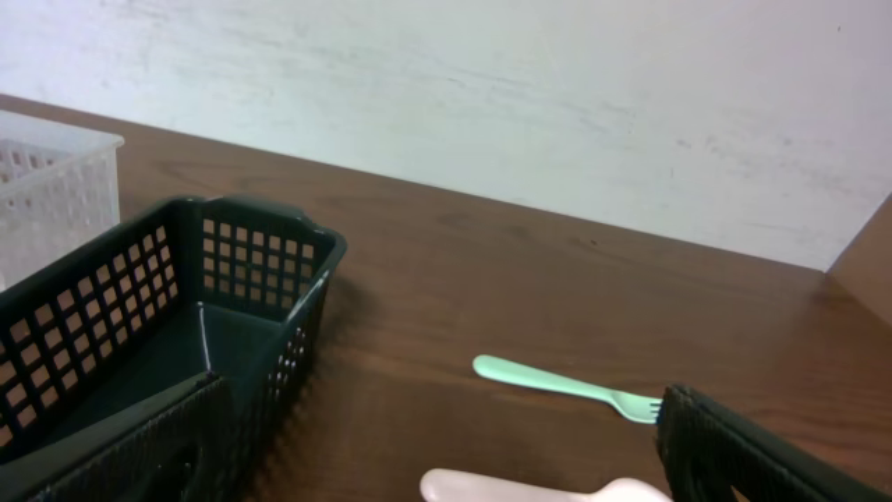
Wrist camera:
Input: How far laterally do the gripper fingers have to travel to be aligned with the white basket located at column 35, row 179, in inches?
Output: 10.1 inches to the left, more or less.
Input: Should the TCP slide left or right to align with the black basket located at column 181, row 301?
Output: Left!
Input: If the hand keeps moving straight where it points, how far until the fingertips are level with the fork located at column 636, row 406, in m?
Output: 0.190 metres in the pointing direction.
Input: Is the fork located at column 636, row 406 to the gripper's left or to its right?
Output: Right for the fork located at column 636, row 406.
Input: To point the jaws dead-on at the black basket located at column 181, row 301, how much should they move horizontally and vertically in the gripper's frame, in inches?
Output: Shift 7.5 inches to the left and 4.0 inches down.
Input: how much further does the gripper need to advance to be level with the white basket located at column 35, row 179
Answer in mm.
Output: 200 millimetres forward.
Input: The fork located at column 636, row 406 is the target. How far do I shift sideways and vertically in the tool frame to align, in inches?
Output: The in-plane displacement from the gripper axis to the fork located at column 636, row 406 amounts to 5.7 inches to the right and 7.0 inches down.
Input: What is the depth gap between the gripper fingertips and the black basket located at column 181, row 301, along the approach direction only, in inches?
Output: Around 8.3 inches to go.
